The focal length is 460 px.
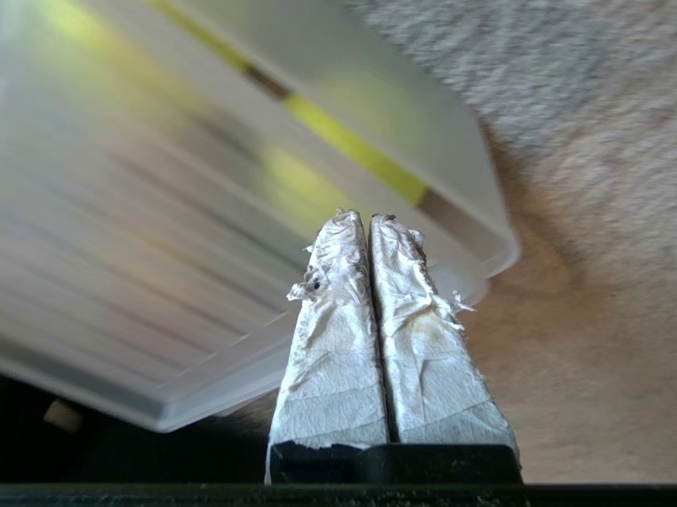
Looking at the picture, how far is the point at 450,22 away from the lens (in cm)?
17.6

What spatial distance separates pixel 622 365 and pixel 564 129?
203mm

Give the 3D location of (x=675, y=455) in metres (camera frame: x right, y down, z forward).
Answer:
(0.300, 0.180, 0.407)

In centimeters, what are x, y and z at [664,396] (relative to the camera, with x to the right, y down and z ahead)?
(24.2, 10.7, 34.0)

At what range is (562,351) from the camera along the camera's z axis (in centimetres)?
31.9

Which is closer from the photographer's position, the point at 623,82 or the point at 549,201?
the point at 623,82

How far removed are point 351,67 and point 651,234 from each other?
18.0 cm

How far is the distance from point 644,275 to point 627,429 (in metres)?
0.204

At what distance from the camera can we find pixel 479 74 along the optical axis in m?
0.189

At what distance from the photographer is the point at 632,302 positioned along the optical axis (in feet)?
0.886

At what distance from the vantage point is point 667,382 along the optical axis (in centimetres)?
32.5

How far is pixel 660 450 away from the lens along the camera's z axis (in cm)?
40.5

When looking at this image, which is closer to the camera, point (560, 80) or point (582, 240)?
point (560, 80)

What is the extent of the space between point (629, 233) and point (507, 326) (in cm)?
10.1

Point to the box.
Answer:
(84, 246)

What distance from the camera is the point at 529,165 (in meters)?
0.216

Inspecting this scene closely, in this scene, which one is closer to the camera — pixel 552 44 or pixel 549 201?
pixel 552 44

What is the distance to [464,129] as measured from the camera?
17.7 cm
